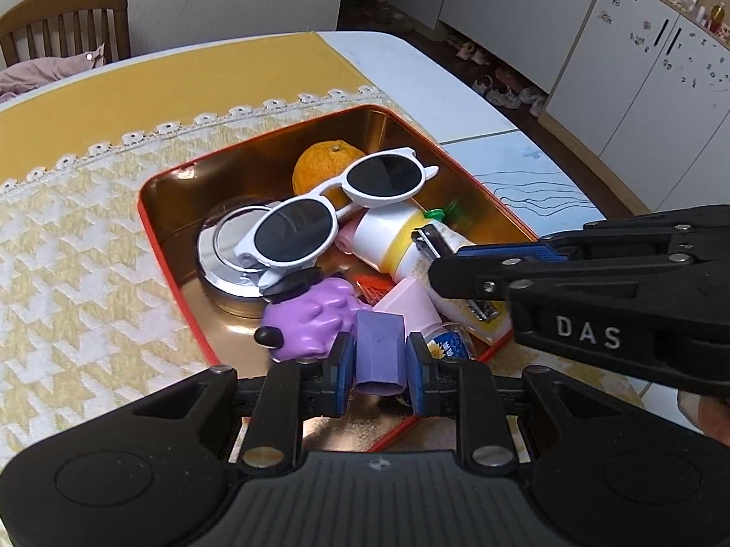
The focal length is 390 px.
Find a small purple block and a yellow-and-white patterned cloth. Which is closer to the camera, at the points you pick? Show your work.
Small purple block: pixel (380, 345), depth ~ 14.5 cm
Yellow-and-white patterned cloth: pixel (57, 266), depth ~ 20.9 cm
Depths: 14.5 < 20.9
Answer: small purple block
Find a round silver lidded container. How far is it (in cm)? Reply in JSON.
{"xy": [230, 260], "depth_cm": 20.6}
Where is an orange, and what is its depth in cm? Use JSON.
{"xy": [324, 166], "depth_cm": 23.0}
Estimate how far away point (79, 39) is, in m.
0.681
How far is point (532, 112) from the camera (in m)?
1.995
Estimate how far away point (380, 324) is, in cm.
15.2
